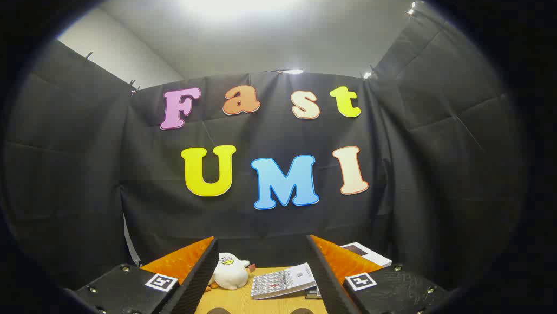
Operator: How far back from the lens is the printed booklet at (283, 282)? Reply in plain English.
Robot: I'd say 19.3 inches.
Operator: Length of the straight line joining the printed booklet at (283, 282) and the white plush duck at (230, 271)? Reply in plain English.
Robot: I get 8.2 inches.
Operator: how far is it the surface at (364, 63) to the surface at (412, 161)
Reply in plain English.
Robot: It's about 103.7 inches.
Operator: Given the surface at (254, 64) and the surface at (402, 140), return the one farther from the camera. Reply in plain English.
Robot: The surface at (254, 64), I'd say.
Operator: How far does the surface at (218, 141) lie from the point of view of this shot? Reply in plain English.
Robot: That's 41.5 inches.
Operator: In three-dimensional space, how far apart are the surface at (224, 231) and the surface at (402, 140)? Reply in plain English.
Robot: They're about 52.7 inches apart.
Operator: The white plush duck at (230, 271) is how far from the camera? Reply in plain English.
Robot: Roughly 20.5 inches from the viewpoint.
